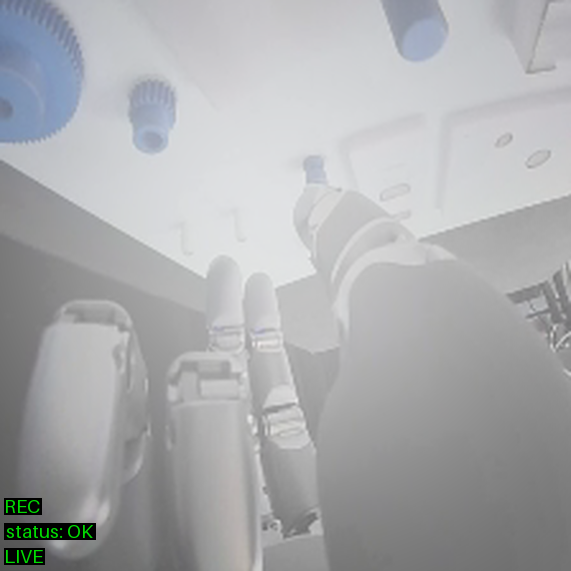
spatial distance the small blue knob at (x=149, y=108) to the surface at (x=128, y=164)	2.0 in
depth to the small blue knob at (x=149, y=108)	5.4 in
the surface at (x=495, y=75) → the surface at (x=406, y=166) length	3.0 in
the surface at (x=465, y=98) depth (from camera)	6.8 in
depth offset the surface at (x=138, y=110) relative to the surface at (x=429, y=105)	-1.6 in
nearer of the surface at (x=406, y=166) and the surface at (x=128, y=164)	the surface at (x=128, y=164)
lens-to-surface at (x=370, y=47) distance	5.5 in
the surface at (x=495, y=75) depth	6.2 in
